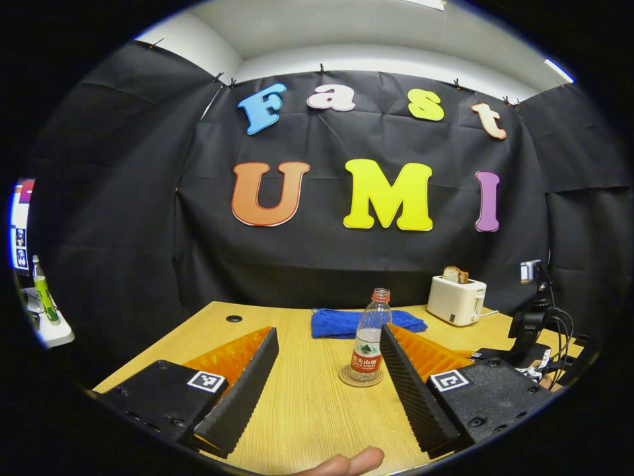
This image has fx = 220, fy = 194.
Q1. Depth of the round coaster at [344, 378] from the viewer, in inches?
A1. Depth: 12.2 in.

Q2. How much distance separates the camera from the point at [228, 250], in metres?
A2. Looks like 0.731 m.

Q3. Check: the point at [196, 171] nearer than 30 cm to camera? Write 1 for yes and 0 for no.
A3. 0

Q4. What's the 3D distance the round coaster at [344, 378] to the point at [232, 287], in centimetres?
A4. Approximately 58.1 cm.

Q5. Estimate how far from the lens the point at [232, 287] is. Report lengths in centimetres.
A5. Somewhere near 74.6 cm.

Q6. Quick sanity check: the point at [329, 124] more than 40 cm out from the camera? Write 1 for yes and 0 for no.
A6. 1

